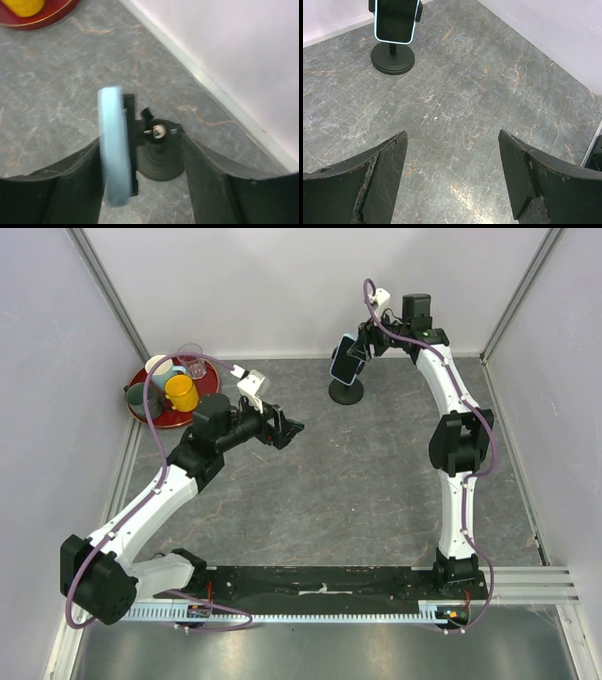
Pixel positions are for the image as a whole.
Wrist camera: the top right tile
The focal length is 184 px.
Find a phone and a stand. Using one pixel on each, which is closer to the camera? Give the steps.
Phone: pixel (394, 21), depth ≈ 35.2 cm
Stand: pixel (392, 58), depth ≈ 47.6 cm
Comparison: 35.2 < 47.6
Answer: phone
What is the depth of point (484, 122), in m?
0.47
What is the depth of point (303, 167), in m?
0.33
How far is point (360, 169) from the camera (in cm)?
7.7
